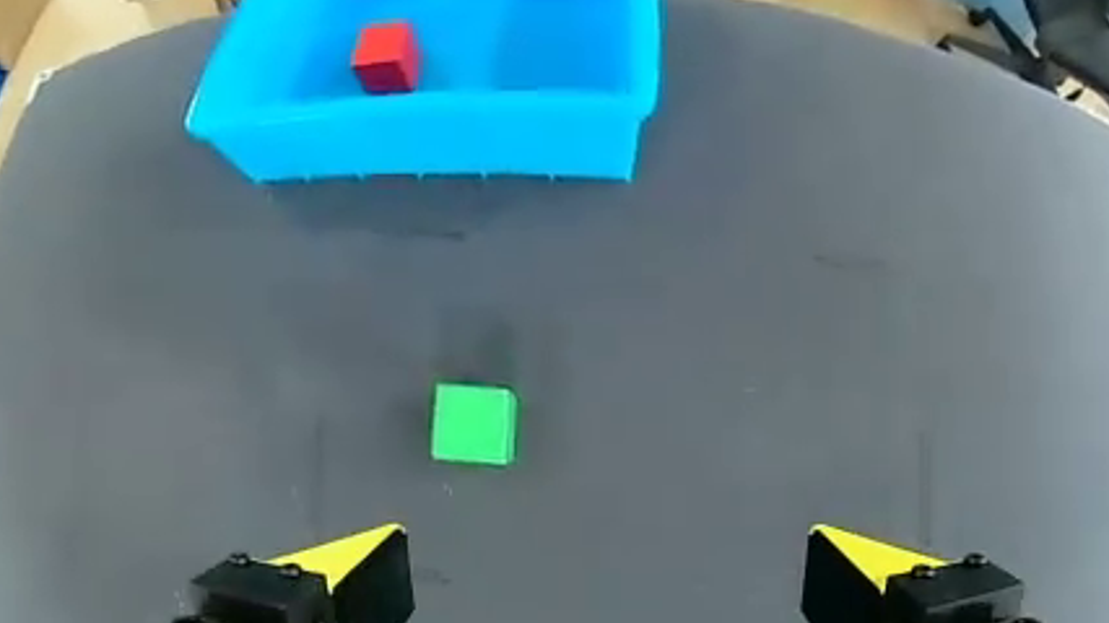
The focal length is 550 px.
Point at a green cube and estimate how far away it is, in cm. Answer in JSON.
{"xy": [473, 424], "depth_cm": 20.6}
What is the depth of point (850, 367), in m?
0.25
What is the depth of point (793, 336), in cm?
25.2
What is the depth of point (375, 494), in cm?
22.3
